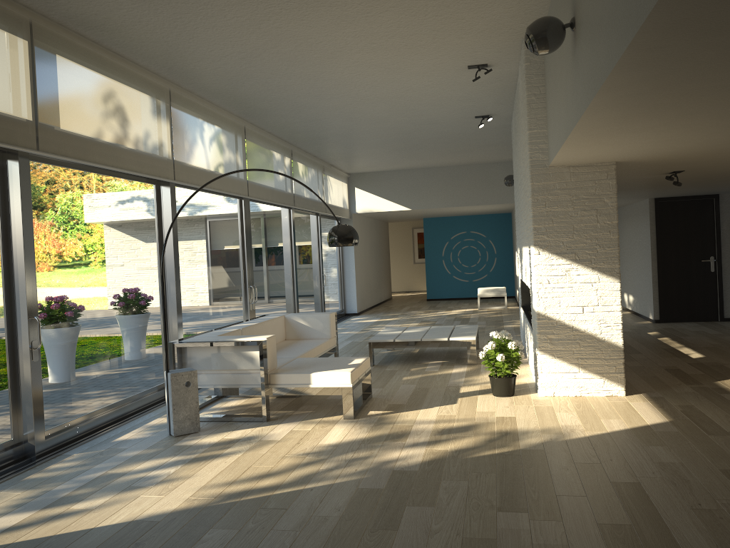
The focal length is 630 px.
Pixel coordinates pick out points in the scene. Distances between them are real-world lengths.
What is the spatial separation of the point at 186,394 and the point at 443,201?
9.25 metres

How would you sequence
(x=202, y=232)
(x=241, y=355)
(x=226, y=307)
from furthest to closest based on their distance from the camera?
(x=226, y=307)
(x=202, y=232)
(x=241, y=355)

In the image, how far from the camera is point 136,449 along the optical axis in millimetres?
4422

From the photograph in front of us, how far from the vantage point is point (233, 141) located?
24.9 feet

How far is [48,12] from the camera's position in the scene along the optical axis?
171 inches

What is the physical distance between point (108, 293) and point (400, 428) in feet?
8.71

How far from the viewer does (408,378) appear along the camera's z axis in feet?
21.2

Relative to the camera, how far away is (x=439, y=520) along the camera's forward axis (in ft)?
9.88

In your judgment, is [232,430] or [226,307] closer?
[232,430]

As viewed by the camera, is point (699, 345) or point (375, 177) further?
point (375, 177)

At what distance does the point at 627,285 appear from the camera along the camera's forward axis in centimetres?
1173

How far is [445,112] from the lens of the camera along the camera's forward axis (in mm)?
8055

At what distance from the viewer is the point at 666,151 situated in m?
4.80

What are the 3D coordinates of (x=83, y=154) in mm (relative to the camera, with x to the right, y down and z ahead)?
(-2125, -839, 4765)

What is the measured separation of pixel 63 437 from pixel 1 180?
186 centimetres

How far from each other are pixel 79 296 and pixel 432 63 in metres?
3.71

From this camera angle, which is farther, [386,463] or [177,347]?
[177,347]

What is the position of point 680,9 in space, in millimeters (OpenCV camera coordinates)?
(930, -755, 1863)

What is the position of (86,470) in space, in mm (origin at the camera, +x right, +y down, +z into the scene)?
(-1771, 1301, 4021)

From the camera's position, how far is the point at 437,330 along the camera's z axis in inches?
311

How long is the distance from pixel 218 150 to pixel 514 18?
367 cm

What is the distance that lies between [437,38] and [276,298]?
190 inches

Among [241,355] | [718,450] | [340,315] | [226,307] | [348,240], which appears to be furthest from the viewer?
[340,315]
